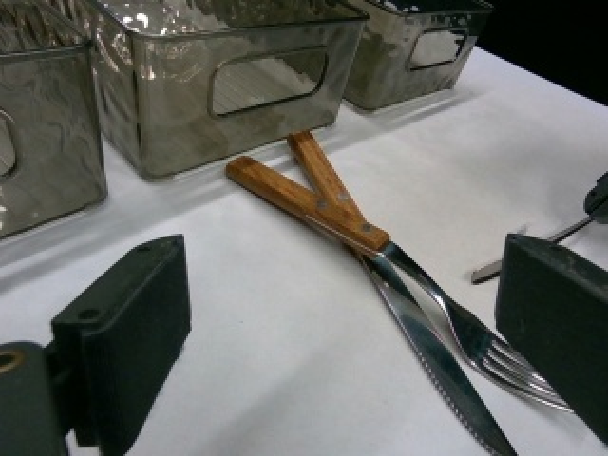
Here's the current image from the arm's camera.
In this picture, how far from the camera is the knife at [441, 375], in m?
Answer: 0.167 metres
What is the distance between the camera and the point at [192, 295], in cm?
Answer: 17.4 centimetres
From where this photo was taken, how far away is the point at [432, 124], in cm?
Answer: 34.1 centimetres
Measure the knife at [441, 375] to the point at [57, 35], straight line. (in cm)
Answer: 20.9 centimetres
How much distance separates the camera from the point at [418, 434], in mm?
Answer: 149 millimetres
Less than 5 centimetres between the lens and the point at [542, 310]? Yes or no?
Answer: No
